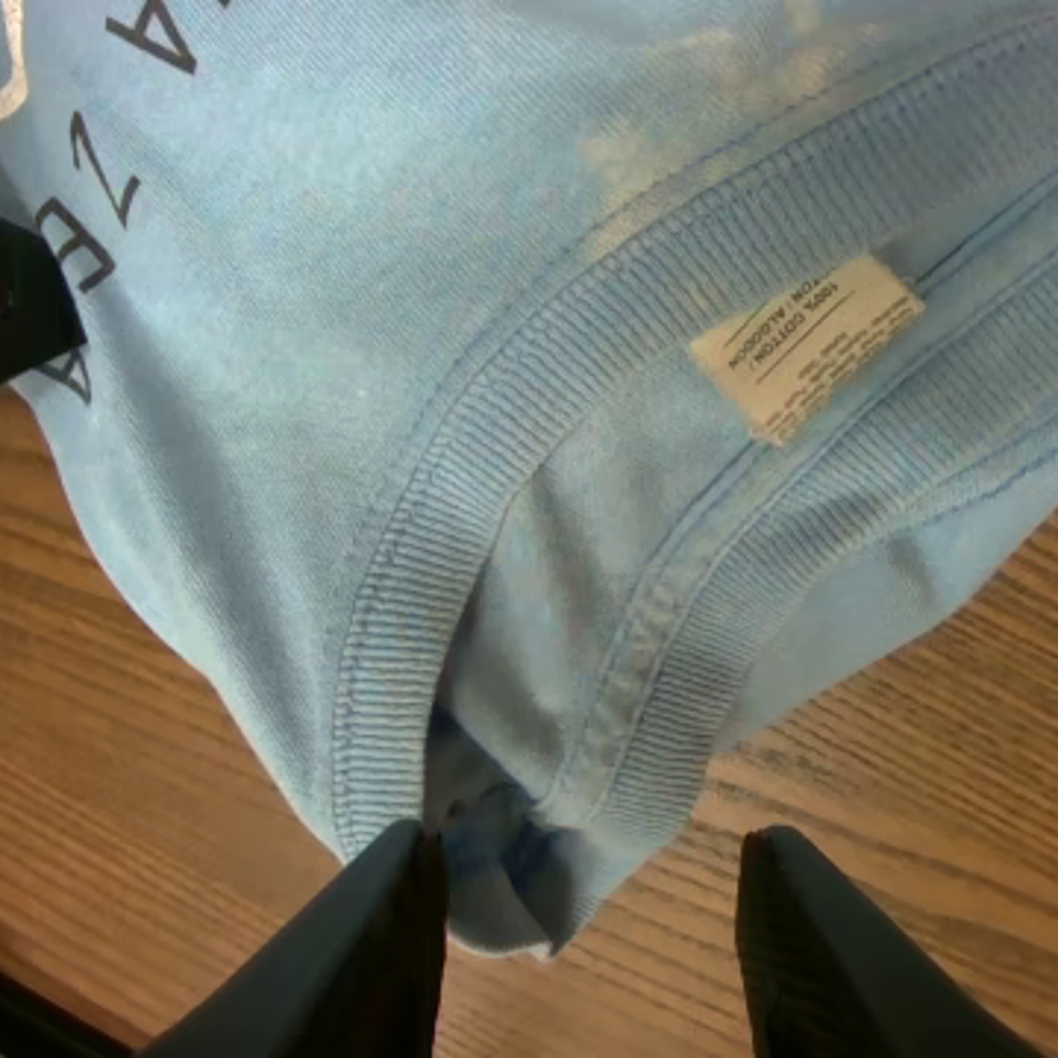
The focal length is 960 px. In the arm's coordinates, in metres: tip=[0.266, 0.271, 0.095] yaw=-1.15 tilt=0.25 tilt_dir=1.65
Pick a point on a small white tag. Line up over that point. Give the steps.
Small white tag: at (783, 354)
Spot straight below the gripper: (682, 614)
Error right in the image ≈ 0.013 m
Error up in the image ≈ 0.042 m
Image right, in the arm's axes = (cos(yaw), sin(yaw)) = (cos(-1.15), sin(-1.15)) = (0.408, -0.913)
Image up, in the arm's axes = (-sin(yaw), cos(yaw)) = (0.913, 0.408)
Move = error right × image right + error up × image up = 0.013 × (0.408, -0.913) + 0.042 × (0.913, 0.408) = (0.044, 0.005) m
Target = tip + move = (0.266, 0.271) + (0.044, 0.005) = (0.310, 0.276) m
Length of the move = √(0.044² + 0.005²) = 0.044 m
Lined up before moving (within 0.02 m)? 0.044 ≥ 0.02, so no
